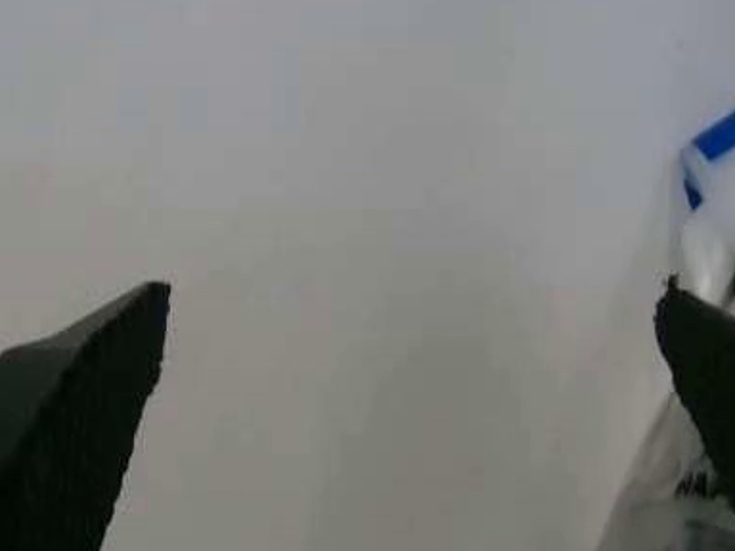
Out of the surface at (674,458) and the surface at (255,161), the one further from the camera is the surface at (255,161).
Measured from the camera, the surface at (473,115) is 46.9 centimetres away.
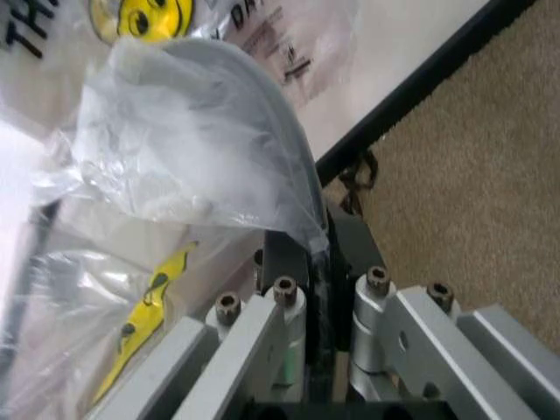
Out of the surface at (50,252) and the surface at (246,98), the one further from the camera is the surface at (50,252).
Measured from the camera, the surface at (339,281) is 9.5 centimetres away.
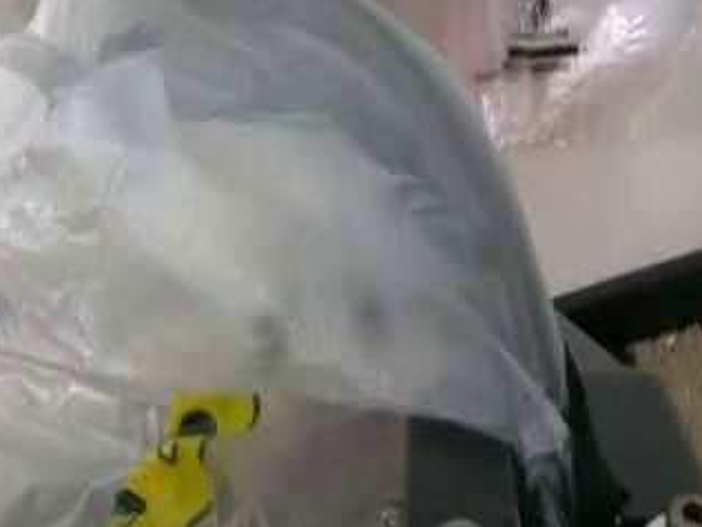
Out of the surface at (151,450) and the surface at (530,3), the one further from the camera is the surface at (530,3).
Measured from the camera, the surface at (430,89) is 12.2 centimetres away.
